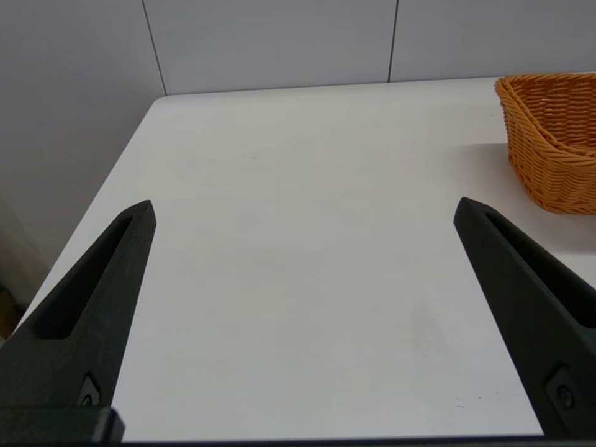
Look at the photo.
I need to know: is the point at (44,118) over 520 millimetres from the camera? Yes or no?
yes

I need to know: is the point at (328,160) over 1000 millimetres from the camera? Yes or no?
no

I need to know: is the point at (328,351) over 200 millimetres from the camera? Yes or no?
yes

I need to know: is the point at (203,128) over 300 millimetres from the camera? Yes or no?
yes

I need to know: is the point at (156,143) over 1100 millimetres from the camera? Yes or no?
no

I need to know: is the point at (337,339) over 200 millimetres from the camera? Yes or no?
yes

